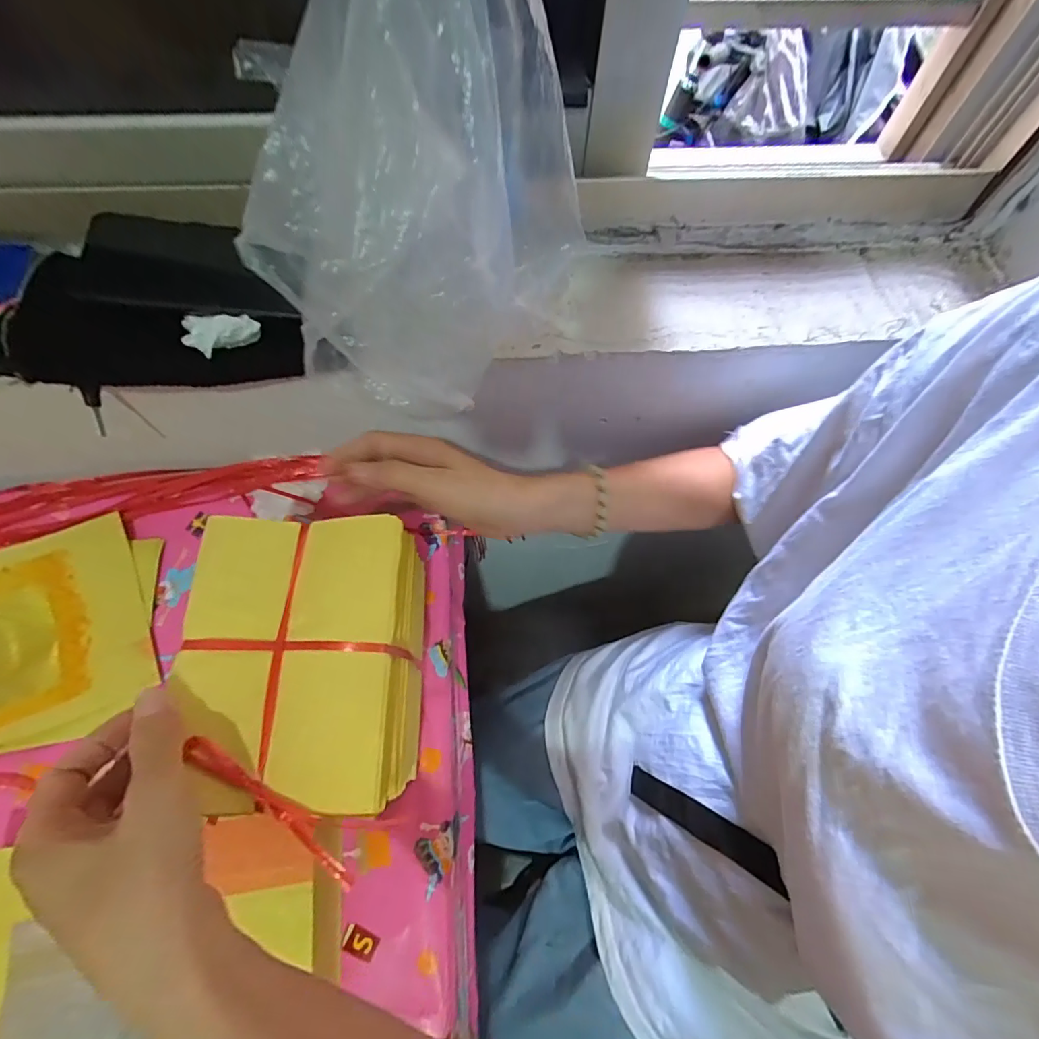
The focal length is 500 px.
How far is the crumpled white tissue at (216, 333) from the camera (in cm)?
34.5
